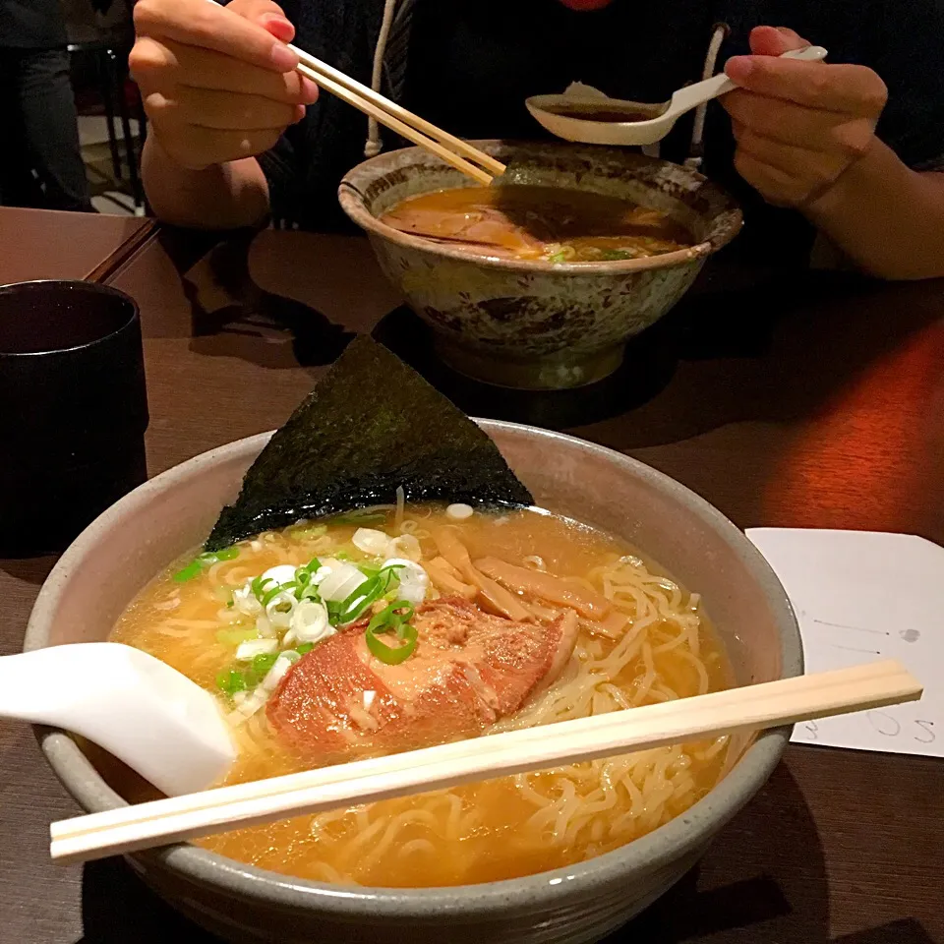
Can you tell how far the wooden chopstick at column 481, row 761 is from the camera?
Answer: 33.0 cm
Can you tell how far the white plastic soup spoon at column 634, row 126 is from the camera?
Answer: 58.6 cm
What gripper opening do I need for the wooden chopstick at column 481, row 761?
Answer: 1.0 cm
